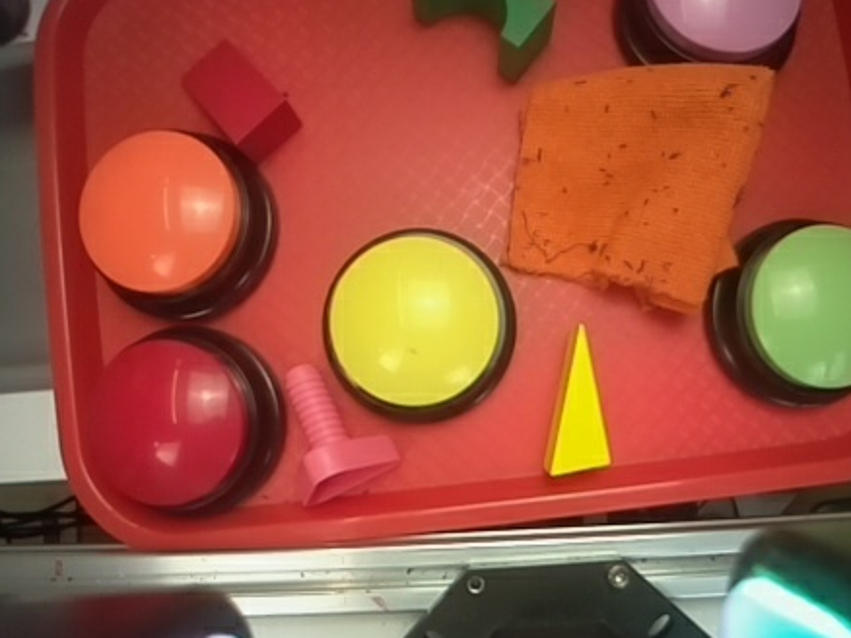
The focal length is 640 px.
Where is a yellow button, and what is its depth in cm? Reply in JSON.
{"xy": [418, 323], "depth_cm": 26.6}
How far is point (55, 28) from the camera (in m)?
0.277
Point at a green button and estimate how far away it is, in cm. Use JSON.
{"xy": [816, 306], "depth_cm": 26.8}
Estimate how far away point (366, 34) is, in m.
0.293
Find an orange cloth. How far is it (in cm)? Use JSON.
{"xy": [638, 179], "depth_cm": 27.3}
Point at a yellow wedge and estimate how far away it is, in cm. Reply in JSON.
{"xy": [578, 415], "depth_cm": 27.7}
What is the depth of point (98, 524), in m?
0.278
